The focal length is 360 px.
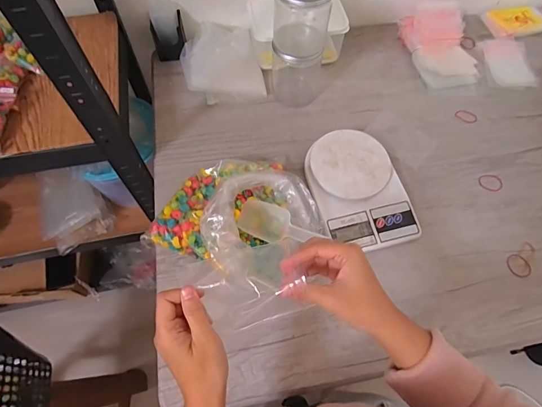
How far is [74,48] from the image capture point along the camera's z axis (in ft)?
1.376

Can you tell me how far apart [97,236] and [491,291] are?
0.809m

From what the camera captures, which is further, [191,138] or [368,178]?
[191,138]

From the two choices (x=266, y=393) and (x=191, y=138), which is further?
(x=191, y=138)

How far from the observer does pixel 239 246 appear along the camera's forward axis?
19.17 inches

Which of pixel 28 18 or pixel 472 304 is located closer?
pixel 28 18

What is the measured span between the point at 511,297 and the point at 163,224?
53.5 cm

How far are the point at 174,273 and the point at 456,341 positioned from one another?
0.420 m

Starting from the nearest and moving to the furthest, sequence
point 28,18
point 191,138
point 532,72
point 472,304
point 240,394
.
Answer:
point 28,18, point 240,394, point 472,304, point 191,138, point 532,72

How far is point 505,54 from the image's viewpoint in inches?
29.80

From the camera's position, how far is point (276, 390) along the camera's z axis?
490 mm

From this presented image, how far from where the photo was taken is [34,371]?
26.10 inches

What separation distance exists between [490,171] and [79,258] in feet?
3.691

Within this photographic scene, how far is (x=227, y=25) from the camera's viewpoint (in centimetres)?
75.3

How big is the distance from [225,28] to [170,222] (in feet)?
1.482

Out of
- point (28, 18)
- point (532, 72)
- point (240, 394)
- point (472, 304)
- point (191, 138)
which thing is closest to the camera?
point (28, 18)

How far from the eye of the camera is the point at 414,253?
566 mm

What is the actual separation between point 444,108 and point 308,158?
317 mm

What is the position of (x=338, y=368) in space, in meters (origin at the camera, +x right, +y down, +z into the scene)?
(0.091, 0.222, 0.503)

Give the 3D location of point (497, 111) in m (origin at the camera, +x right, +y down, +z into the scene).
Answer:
(0.447, -0.182, 0.696)

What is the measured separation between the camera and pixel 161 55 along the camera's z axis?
0.745 m

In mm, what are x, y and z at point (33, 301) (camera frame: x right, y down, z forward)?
(-703, 289, 1101)

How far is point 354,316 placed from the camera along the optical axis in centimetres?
33.4
